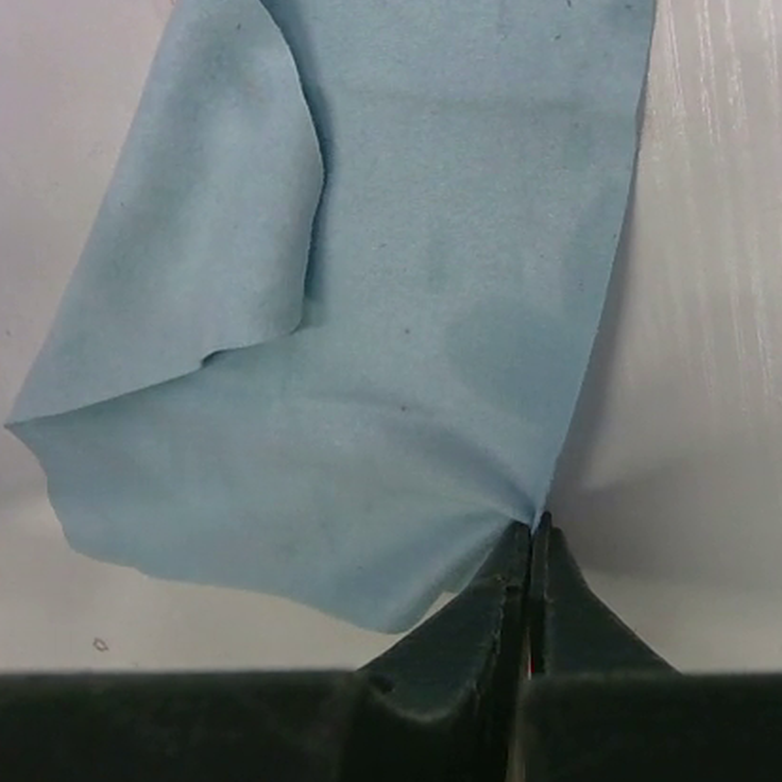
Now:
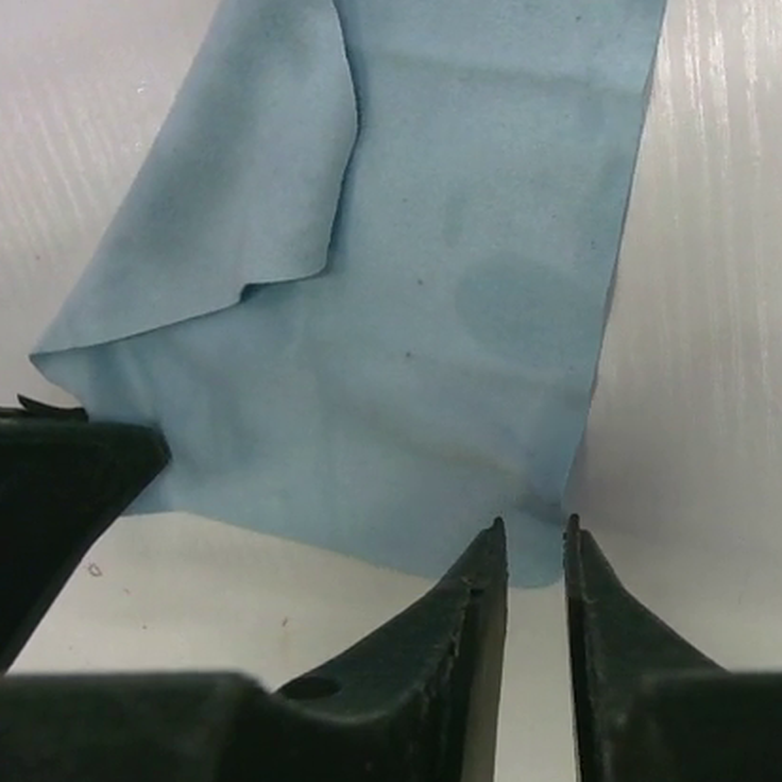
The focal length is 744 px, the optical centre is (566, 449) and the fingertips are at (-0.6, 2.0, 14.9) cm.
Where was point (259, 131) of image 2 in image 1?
[214, 183]
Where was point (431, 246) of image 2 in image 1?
[415, 293]
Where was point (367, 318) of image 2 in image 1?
[353, 371]
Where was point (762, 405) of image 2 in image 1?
out of view
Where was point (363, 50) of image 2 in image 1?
[323, 86]
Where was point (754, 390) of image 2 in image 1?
out of view
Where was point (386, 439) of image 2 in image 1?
[381, 493]
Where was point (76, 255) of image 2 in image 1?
[34, 321]
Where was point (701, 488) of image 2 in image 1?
[736, 536]
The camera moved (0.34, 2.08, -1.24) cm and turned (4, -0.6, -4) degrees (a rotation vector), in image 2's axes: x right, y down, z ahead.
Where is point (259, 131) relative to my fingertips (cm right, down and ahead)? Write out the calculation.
Same point in image 1: (214, 183)
Lens distortion: small
Corrected for the turn = (214, 183) rotated by (-4, 0.6, 4) degrees = (248, 219)
Parallax in y = 219 − 131 = 88 px
Pixels from centre = 219 − 449 = -230 px
Depth = (focal length × move down − pixels from centre × move ahead) ÷ parallax = (744 × 2.08 − (-230) × (-1.24)) ÷ 88 = (1547.52 − 285.2) ÷ 88 = 1262.32 ÷ 88 = 14.3 cm
Right of the camera = (x − centre x) × depth ÷ focal length = (259 − 566) × 14.3 ÷ 744 = -5.9 cm
Down from the camera = (y − centre y) × depth ÷ focal length = (131 − 449) × 14.3 ÷ 744 = -6.1 cm
Offset = (right, down, depth) − fingertips = (-5.9, -6.1, 14.3) − (-0.6, 2.0, 14.9) = (-5.3, -8.1, -0.6) cm
Is that point where the fingertips would close? no
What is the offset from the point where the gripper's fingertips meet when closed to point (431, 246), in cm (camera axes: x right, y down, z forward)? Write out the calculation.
Same point in image 1: (415, 293)
Lens distortion: small
Corrected for the turn = (415, 293) rotated by (-4, 0.6, 4) degrees = (434, 337)
Parallax in y = 337 − 246 = 91 px
Pixels from centre = 337 − 449 = -112 px
Depth = (focal length × move down − pixels from centre × move ahead) ÷ parallax = (744 × 2.08 − (-112) × (-1.24)) ÷ 91 = (1547.52 − 138.88) ÷ 91 = 1408.64 ÷ 91 = 15.5 cm
Right of the camera = (x − centre x) × depth ÷ focal length = (431 − 566) × 15.5 ÷ 744 = -2.8 cm
Down from the camera = (y − centre y) × depth ÷ focal length = (246 − 449) × 15.5 ÷ 744 = -4.2 cm
Offset = (right, down, depth) − fingertips = (-2.8, -4.2, 15.5) − (-0.6, 2.0, 14.9) = (-2.2, -6.2, 0.6) cm
Is that point where the fingertips would close? no
